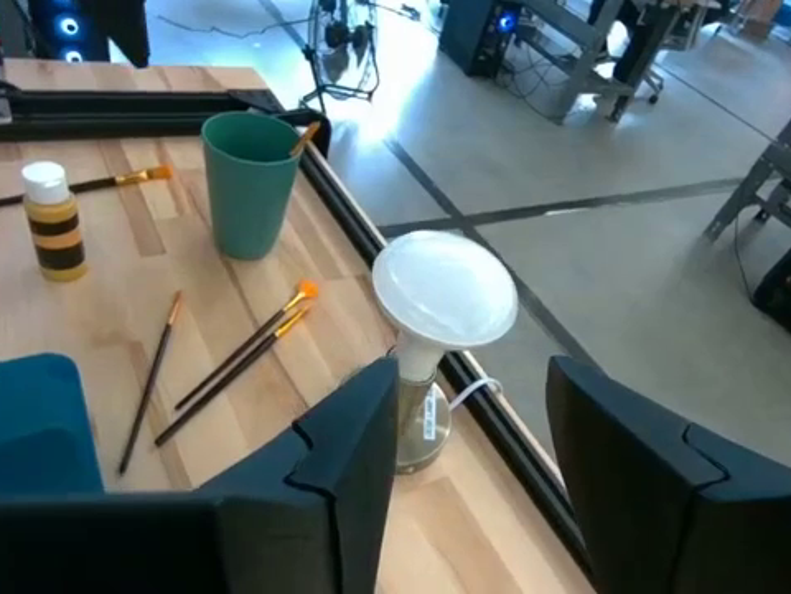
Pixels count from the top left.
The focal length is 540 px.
1. If I'm looking through this camera, how far away is the white ball lamp in centimetres?
32.4
2. If I'm looking through this camera, how far away is the green cup in centimetres?
50.1
3. If I'm looking through this camera, how far away is the dark stick @ (175,311) in centimetres?
46.1
